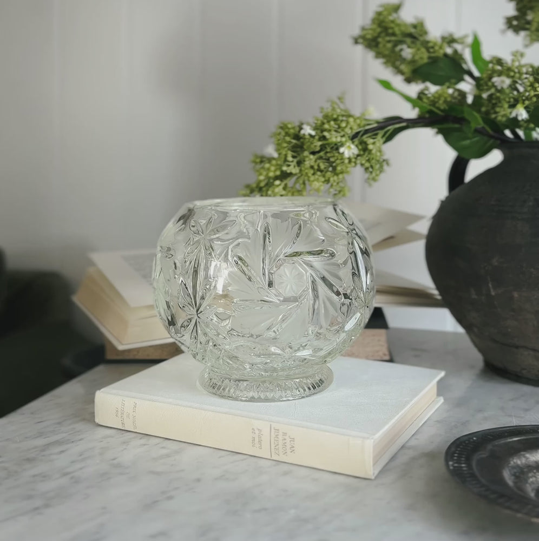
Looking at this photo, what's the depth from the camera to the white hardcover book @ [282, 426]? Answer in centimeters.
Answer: 60 centimeters
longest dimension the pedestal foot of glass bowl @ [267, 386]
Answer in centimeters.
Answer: 8 centimeters
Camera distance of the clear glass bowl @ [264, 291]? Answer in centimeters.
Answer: 61 centimeters
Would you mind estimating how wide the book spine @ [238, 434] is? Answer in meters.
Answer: 0.02 meters
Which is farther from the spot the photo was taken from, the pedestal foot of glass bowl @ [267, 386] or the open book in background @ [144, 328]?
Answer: the open book in background
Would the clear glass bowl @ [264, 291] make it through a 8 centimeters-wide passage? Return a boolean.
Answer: false
